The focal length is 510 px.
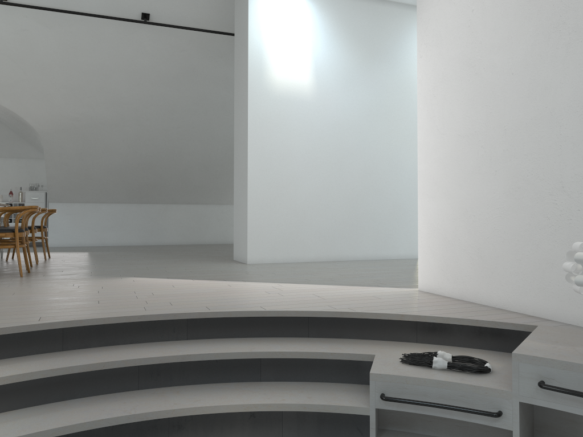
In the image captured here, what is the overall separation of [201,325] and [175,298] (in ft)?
2.07

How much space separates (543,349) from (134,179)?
9249 mm

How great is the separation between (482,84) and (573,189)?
41.2 inches

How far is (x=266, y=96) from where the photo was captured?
6.72 m

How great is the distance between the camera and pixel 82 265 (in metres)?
6.43

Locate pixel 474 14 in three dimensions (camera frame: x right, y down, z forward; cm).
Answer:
(132, -147, 360)

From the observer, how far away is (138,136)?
9.42 metres

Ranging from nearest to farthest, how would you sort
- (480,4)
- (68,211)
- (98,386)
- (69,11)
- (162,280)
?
(98,386), (480,4), (162,280), (69,11), (68,211)

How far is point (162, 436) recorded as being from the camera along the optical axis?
252 centimetres

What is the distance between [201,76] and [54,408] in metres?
6.97

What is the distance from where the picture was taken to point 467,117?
368 cm

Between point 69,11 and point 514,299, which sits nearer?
point 514,299

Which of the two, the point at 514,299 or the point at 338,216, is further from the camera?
the point at 338,216

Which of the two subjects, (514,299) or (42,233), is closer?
(514,299)

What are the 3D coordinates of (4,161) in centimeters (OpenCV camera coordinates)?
(-610, -121, 1071)

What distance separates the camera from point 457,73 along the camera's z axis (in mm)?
3773

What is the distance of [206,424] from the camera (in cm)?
257

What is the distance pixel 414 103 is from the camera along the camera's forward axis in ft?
24.8

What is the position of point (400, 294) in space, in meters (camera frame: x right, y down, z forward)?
(0.87, 0.60, 4.02)

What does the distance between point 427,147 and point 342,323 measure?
1709 millimetres

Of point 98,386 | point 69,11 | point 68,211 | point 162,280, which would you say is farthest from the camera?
point 68,211

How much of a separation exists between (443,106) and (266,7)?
147 inches

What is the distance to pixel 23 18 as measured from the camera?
7.13 m
